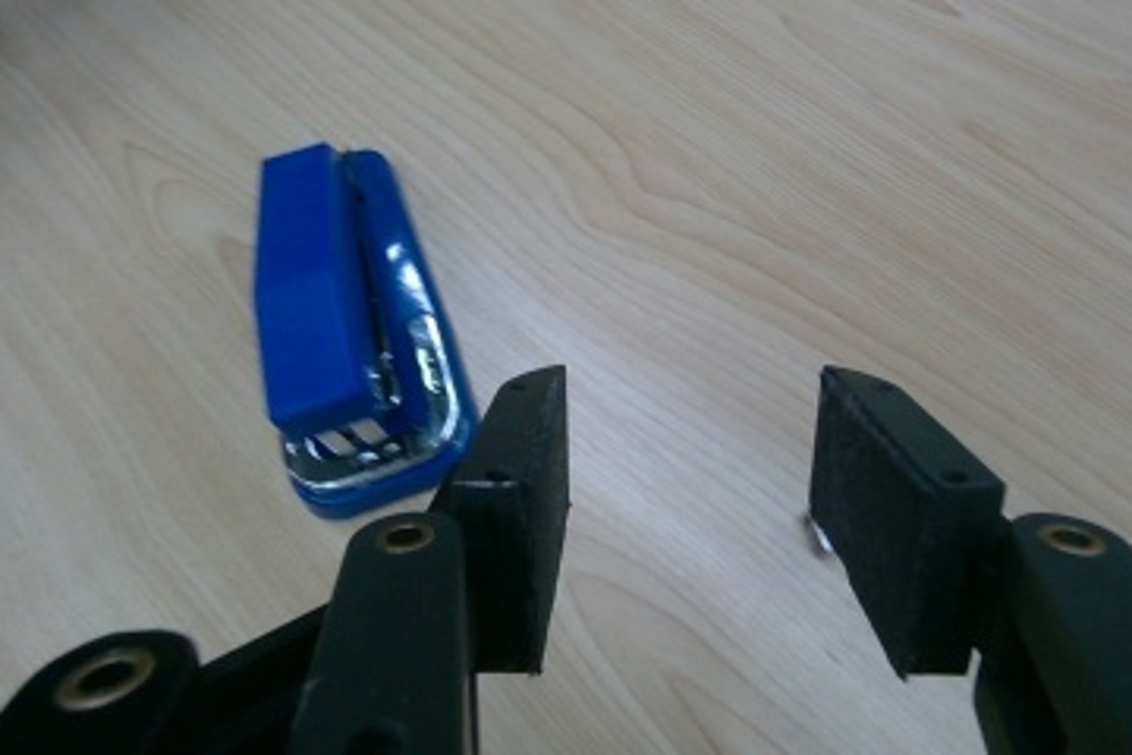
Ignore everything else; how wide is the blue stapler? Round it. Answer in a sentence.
The width across the blue stapler works out to 6 cm.

